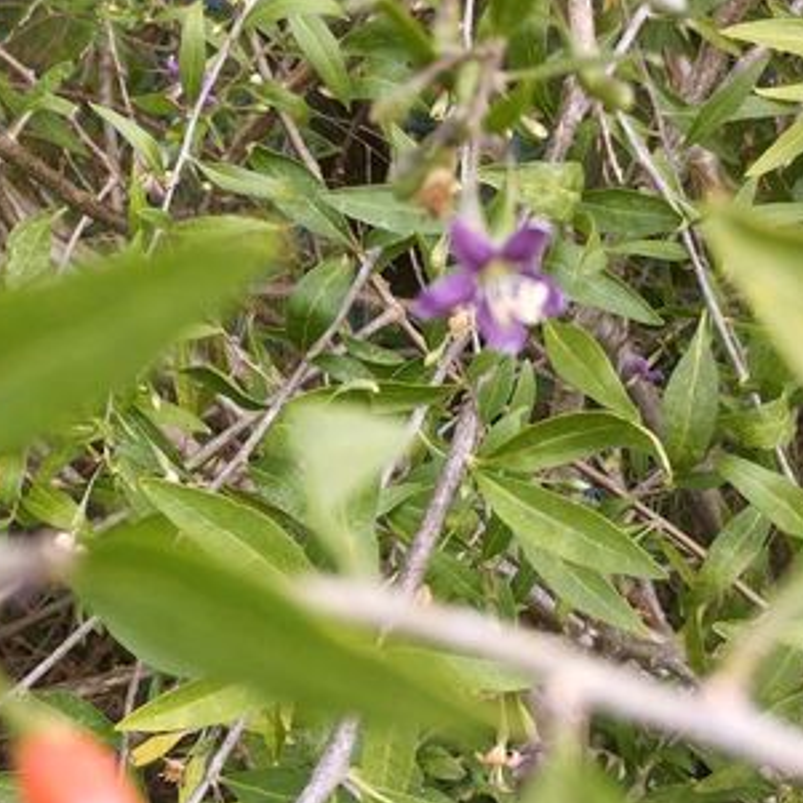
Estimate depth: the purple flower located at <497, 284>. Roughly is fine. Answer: 293mm
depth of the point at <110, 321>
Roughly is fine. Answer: 215mm
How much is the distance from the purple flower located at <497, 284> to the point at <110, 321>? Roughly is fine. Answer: 88mm
